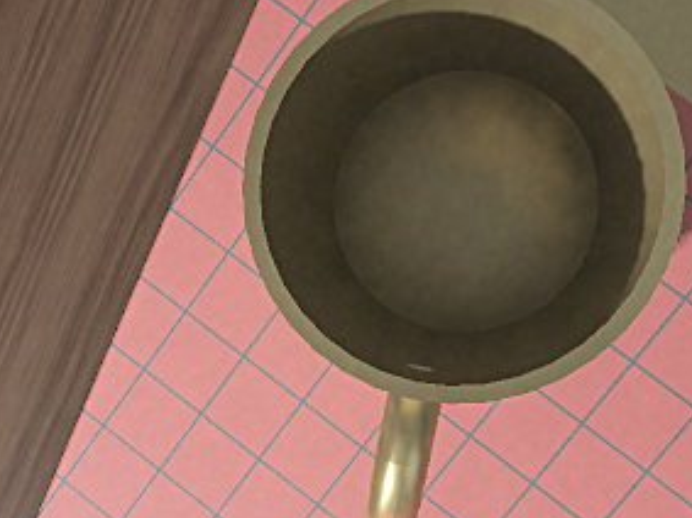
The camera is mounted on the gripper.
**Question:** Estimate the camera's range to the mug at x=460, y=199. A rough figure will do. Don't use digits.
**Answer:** eleven inches

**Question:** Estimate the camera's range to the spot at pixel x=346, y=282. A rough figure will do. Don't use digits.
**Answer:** eleven inches

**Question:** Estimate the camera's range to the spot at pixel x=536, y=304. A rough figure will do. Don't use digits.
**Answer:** eleven inches

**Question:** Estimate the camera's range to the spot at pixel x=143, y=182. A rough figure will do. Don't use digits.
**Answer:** twelve inches

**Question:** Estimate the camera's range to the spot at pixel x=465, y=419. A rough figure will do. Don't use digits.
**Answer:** twelve inches

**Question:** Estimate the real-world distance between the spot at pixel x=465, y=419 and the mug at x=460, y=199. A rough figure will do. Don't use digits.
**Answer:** two inches

